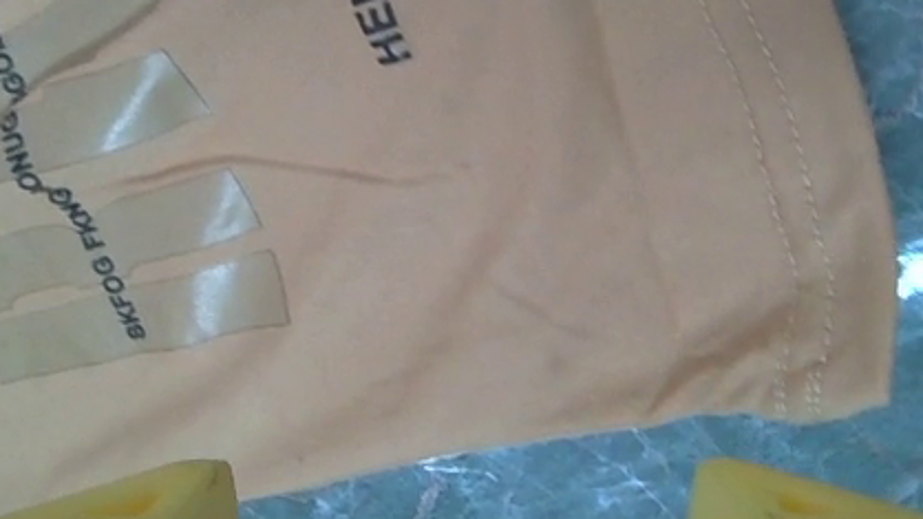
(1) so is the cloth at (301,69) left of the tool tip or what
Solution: yes
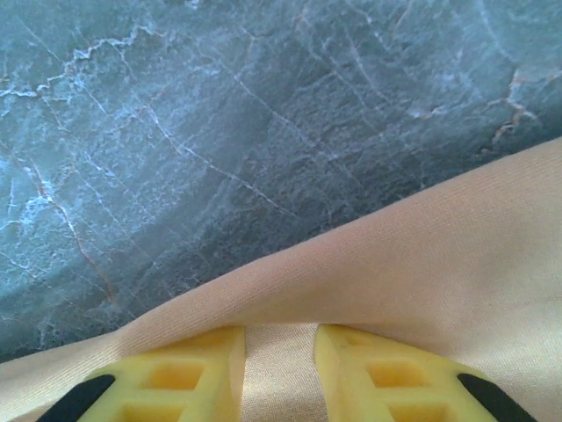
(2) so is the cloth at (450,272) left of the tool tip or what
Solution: no
